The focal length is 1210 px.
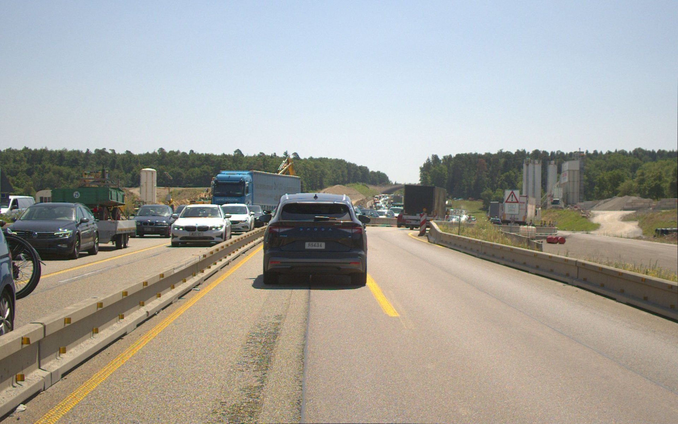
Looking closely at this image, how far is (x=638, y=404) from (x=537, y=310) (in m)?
8.23

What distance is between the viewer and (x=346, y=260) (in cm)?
1980

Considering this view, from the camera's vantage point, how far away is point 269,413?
28.3 feet

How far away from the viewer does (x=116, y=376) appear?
10.4 m

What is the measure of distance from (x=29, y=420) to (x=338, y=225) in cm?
1184

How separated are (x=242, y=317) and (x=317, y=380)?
520cm

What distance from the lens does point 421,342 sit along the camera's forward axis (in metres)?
13.0

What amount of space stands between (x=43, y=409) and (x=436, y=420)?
2842 mm

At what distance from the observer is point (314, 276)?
66.4ft

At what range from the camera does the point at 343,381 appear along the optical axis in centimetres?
1016

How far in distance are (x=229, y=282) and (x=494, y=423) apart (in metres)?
14.0

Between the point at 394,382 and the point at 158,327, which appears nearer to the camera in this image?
the point at 394,382

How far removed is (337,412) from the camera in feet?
28.2

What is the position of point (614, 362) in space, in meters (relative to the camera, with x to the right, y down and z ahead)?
(2.73, 1.51, 11.87)

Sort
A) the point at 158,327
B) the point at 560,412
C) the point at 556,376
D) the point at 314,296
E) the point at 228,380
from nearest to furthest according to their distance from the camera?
1. the point at 560,412
2. the point at 228,380
3. the point at 556,376
4. the point at 158,327
5. the point at 314,296

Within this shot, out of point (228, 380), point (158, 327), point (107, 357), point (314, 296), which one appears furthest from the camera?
point (314, 296)

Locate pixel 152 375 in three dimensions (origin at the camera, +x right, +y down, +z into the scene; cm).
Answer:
(-160, 145, 1049)

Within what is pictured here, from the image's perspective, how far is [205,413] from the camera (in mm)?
8529

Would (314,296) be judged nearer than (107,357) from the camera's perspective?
No

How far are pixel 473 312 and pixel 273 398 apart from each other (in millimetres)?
7802

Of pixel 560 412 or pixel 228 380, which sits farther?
pixel 228 380

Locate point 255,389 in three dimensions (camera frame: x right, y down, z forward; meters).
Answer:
(-0.65, 1.44, 9.65)

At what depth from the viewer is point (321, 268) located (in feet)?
65.0
